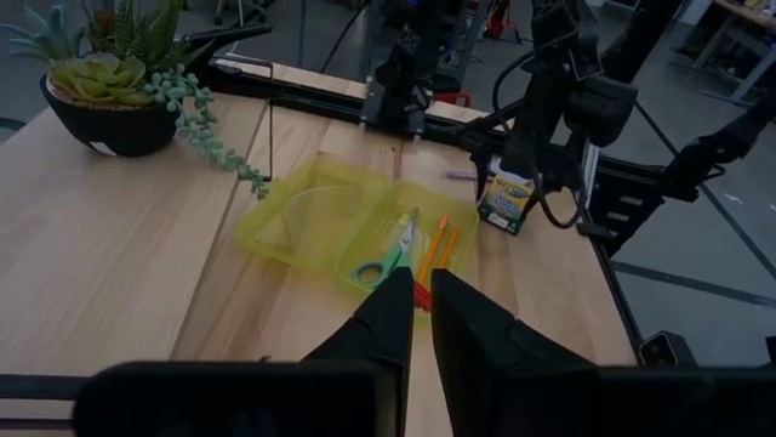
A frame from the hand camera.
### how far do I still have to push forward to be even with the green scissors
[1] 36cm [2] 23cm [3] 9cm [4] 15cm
1

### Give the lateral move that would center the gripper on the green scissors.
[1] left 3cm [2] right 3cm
1

